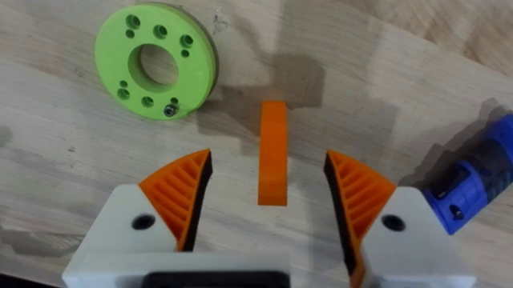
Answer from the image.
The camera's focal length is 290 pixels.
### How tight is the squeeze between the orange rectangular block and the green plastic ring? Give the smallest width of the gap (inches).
1.6

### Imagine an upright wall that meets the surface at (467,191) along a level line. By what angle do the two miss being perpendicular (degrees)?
21

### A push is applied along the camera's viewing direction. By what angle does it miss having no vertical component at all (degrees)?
59

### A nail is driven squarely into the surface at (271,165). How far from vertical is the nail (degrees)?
50

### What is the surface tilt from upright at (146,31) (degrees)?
90

